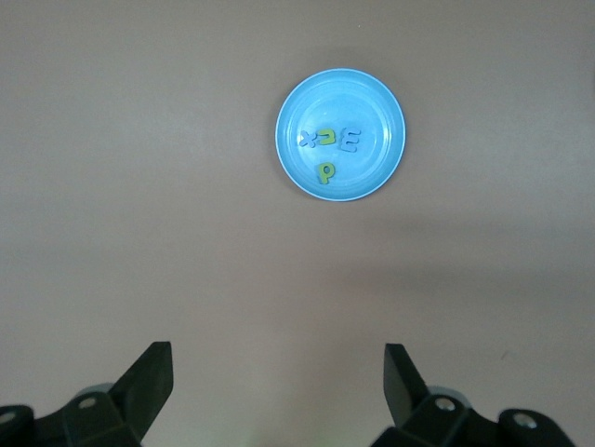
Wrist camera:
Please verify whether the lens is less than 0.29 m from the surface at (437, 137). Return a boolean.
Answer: False
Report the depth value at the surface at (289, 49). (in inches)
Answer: Close to 22.0 in.
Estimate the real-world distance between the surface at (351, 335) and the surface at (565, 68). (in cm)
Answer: Best guess: 54.3 cm.
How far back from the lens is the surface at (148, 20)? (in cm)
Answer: The camera is 55.9 cm from the surface at (148, 20).
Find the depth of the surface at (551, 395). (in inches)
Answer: Somewhere near 24.9 in.
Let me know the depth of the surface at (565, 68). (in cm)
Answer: I'd estimate 55.0 cm.
